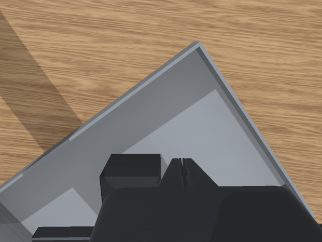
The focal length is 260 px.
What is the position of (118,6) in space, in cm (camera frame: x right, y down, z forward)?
(-3.9, -10.5, 24.0)

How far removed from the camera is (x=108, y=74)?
258 millimetres

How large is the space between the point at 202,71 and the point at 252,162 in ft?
0.360

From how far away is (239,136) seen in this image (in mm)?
269

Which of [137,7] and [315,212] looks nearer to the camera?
[137,7]

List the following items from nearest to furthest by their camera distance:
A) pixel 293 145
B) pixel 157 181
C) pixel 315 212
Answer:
pixel 157 181 < pixel 293 145 < pixel 315 212

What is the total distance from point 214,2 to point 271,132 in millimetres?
140

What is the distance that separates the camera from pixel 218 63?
252mm

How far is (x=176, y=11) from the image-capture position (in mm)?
240

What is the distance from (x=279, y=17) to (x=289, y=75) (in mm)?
55

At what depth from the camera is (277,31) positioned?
0.793 feet

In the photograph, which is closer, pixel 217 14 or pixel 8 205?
pixel 217 14

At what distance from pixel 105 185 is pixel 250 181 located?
0.155 metres

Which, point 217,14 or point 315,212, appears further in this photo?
point 315,212

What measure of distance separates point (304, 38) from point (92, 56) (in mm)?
200

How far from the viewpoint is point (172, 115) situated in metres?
0.265

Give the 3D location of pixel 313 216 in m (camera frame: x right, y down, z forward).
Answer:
(0.134, 0.083, 0.229)

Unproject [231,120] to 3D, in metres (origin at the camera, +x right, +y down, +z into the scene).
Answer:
(0.071, -0.001, 0.264)

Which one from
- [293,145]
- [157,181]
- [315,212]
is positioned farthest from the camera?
[315,212]

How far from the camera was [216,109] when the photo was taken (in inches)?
10.29

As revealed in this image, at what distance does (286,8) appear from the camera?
23.6cm

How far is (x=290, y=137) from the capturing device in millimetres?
271

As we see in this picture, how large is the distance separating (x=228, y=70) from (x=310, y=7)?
0.089m
